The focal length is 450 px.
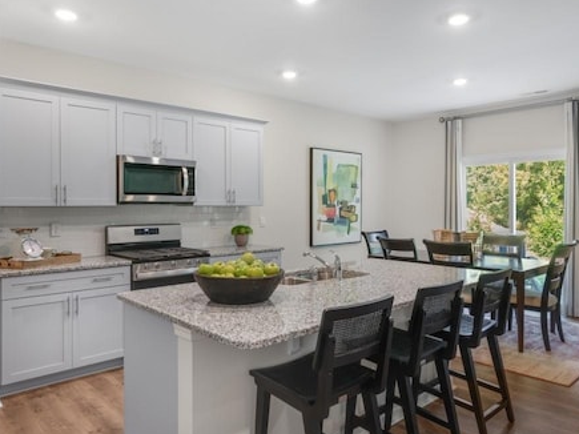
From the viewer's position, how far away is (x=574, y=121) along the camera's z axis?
16.4ft

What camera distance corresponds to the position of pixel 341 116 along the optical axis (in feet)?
20.4

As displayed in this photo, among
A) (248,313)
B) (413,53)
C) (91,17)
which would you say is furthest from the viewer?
(413,53)

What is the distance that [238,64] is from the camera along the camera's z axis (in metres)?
4.12

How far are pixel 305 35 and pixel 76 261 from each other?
8.26 feet

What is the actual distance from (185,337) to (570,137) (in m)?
5.09

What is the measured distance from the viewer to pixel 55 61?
374 cm

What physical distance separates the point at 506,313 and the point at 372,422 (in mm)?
1130

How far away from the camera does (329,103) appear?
569 cm

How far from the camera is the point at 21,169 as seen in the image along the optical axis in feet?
11.0

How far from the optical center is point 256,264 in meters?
2.04

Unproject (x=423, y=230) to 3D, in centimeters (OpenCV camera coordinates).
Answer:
(199, 21, 660)

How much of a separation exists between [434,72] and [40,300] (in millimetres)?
3924

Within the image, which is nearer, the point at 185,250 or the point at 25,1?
the point at 25,1

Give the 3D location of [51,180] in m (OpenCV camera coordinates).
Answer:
(-1.84, -0.28, 3.49)

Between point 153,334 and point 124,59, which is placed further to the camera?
point 124,59

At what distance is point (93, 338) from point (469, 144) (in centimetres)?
513

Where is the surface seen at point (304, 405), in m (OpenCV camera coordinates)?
(0.05, 0.67, 1.59)

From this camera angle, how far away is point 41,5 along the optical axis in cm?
292

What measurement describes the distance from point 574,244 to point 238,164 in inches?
131

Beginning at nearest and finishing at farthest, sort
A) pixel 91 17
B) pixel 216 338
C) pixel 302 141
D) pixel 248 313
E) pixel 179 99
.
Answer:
pixel 216 338 < pixel 248 313 < pixel 91 17 < pixel 179 99 < pixel 302 141

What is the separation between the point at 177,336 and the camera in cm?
179

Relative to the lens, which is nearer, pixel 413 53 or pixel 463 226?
pixel 413 53
